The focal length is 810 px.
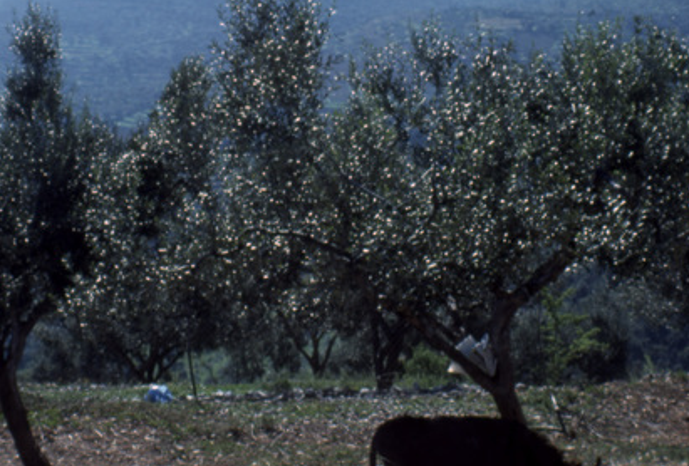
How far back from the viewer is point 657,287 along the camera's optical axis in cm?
1912

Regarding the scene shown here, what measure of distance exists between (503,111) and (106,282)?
6.11 metres

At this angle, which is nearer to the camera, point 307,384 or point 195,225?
point 195,225

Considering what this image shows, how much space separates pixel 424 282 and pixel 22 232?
7.11 m

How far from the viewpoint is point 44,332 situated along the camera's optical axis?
44.2m

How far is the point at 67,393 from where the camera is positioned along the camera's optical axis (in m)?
24.5

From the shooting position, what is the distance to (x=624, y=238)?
28.0ft

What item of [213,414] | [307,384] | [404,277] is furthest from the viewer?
[307,384]

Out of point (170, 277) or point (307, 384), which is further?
point (307, 384)

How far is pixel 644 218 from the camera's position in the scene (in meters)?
9.06

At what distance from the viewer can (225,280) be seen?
33.3 ft

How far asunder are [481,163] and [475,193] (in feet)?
1.62

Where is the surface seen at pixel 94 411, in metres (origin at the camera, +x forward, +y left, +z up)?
(19.54, 6.05, -4.30)

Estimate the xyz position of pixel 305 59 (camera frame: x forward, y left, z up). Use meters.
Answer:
(15.94, 0.77, 3.47)

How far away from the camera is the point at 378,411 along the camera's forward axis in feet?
67.9

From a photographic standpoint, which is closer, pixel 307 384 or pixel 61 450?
pixel 61 450

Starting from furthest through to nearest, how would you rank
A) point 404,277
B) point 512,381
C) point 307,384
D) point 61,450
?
point 307,384
point 61,450
point 512,381
point 404,277

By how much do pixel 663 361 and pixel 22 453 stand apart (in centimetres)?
4224

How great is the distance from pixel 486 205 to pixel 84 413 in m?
14.0

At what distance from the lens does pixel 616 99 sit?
34.0 feet

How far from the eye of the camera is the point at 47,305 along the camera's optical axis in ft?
43.3

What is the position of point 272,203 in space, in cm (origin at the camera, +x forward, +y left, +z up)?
(1012, 91, 38)

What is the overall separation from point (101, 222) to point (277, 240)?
4.00 meters
